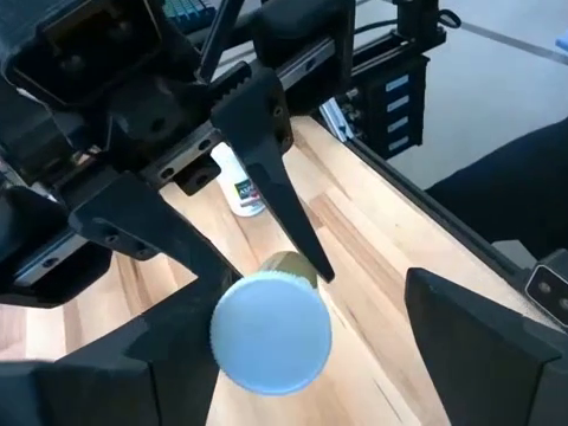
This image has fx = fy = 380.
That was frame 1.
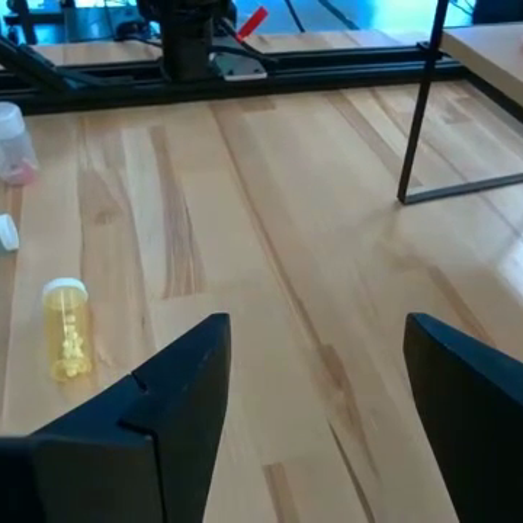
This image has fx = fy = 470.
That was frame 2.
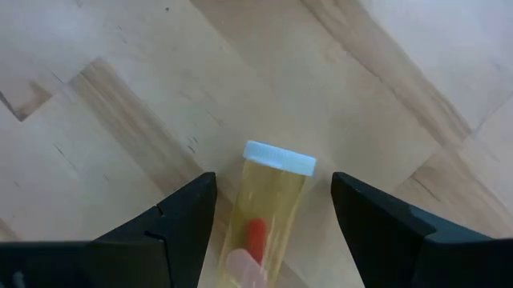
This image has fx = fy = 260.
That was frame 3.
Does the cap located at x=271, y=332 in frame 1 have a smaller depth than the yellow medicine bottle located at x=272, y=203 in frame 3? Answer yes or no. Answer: Yes
